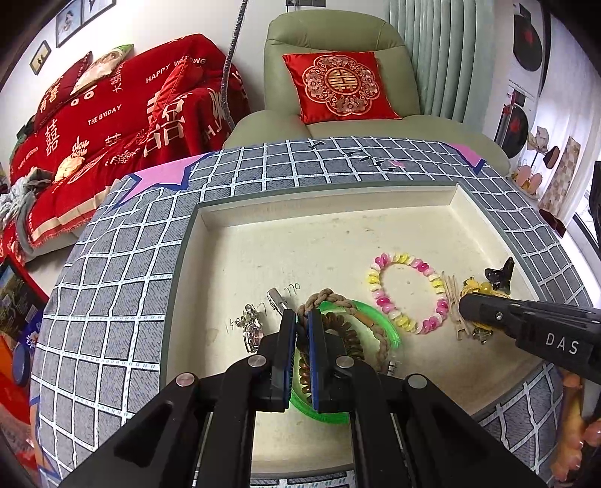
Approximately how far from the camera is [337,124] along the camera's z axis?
0.733m

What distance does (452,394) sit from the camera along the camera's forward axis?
0.112m

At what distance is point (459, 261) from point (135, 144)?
3.665ft

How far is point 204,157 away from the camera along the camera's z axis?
1.166 ft

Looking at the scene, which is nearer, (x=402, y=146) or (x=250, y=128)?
(x=402, y=146)

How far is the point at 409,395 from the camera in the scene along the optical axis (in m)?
0.058

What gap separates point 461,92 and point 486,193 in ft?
2.862

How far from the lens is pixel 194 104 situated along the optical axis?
1.823 feet

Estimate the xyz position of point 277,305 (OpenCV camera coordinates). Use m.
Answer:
(-0.018, 0.034, 0.159)

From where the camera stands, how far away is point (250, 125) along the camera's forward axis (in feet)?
1.928

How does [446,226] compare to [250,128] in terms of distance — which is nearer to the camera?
[446,226]

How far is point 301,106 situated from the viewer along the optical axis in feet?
2.525

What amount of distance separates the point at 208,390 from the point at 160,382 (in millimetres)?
61

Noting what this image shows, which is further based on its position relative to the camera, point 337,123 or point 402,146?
point 337,123

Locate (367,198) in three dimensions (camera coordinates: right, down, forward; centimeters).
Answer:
(6.5, -5.9, 22.2)

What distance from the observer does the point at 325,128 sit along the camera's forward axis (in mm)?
716

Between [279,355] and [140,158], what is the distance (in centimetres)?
91.6

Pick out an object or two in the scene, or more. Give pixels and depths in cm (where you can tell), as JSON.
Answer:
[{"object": "green bangle", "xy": [379, 319]}, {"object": "grid cloth", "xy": [112, 262], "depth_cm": 20.2}, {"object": "tray", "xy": [338, 210], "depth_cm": 22.7}, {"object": "brown coil tie", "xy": [338, 330]}]
